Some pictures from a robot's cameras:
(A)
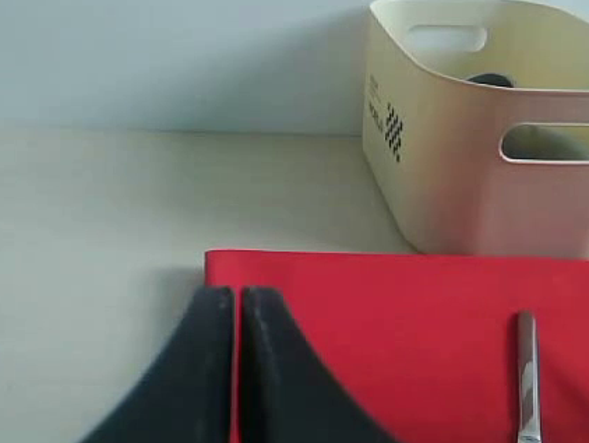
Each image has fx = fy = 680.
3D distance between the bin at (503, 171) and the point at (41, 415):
32.8 cm
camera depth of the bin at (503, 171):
48.1 cm
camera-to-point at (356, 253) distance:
51.4 cm
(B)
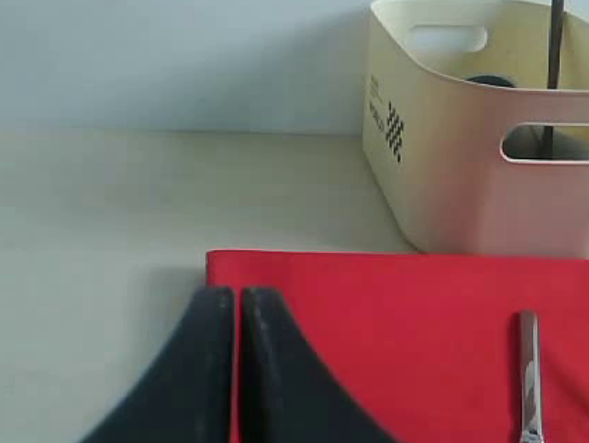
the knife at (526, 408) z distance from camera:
39.2 cm
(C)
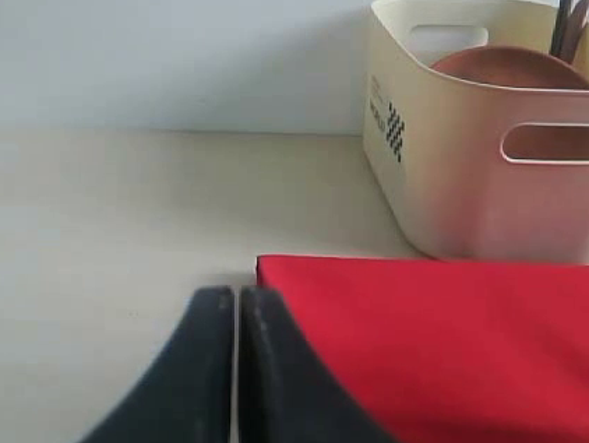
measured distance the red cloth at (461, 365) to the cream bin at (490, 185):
14.1 cm
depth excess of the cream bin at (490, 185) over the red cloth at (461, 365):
9.0 cm
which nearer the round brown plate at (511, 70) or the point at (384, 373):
the point at (384, 373)
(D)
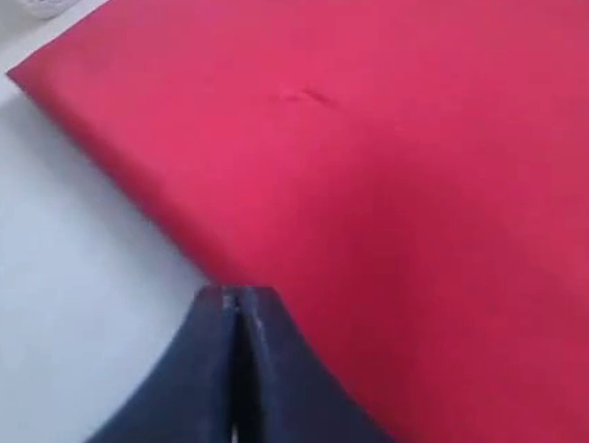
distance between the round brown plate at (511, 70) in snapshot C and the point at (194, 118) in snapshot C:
31.7 cm
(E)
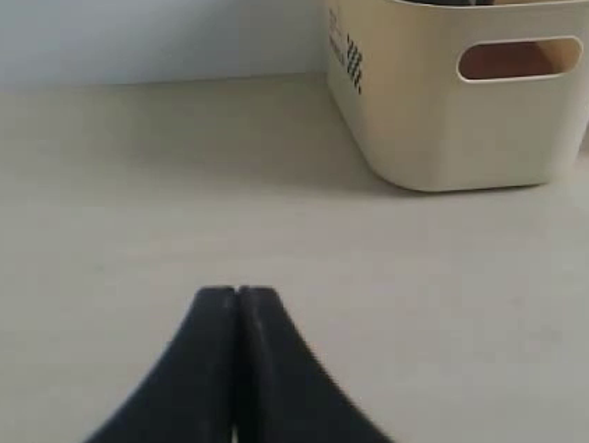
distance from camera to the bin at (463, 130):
47.2 cm
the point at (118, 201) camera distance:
49.9 cm
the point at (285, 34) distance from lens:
66.5 cm
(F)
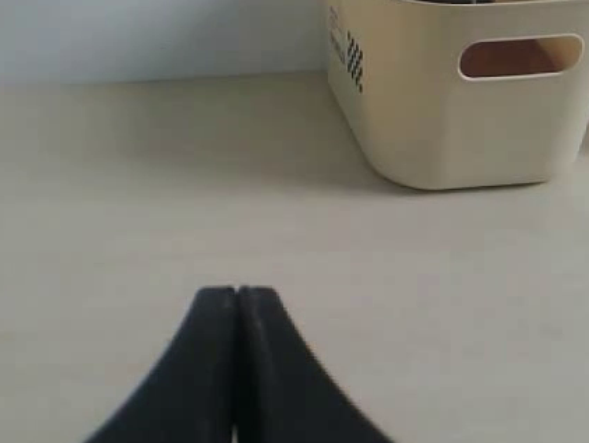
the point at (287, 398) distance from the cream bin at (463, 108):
40.6 cm
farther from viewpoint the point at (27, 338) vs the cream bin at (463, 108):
the cream bin at (463, 108)
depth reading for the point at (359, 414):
8.3 cm
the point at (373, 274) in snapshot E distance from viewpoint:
43.7 cm
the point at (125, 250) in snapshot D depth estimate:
35.2 cm
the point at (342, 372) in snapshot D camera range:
31.0 cm
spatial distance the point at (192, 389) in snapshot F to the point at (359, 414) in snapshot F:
2.0 cm
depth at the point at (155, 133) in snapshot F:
58.3 cm
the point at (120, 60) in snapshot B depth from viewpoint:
65.0 cm
